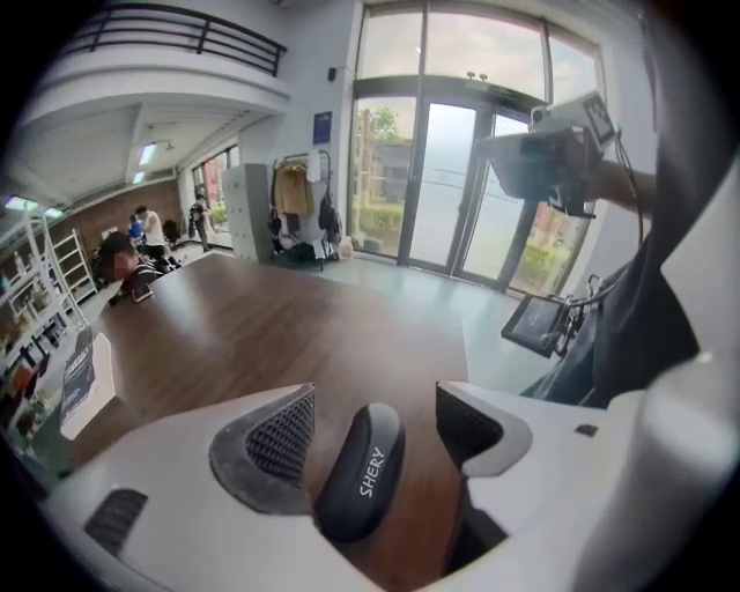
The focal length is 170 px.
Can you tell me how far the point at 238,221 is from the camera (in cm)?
255.1

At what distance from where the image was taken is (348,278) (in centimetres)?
230.0

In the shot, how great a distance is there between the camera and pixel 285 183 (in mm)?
1986

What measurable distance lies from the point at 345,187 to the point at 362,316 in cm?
257.0

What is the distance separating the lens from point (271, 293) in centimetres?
48.1

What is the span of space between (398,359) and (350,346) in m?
0.099

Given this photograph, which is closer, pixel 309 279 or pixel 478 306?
pixel 309 279

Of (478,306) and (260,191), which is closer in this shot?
(478,306)

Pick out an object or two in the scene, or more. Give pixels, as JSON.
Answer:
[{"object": "case", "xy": [360, 468]}]

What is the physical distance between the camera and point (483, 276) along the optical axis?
7.628 ft

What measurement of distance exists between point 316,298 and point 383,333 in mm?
219

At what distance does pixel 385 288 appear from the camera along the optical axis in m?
2.146

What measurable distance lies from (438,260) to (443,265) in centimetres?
10.1

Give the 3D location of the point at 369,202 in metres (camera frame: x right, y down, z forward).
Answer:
(-0.051, -1.471, 2.465)

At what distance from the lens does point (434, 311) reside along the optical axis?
0.479 metres

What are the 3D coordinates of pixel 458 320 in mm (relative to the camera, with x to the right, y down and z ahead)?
(236, 60, 451)

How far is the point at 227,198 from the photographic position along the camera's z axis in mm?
2382

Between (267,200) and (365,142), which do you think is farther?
(267,200)
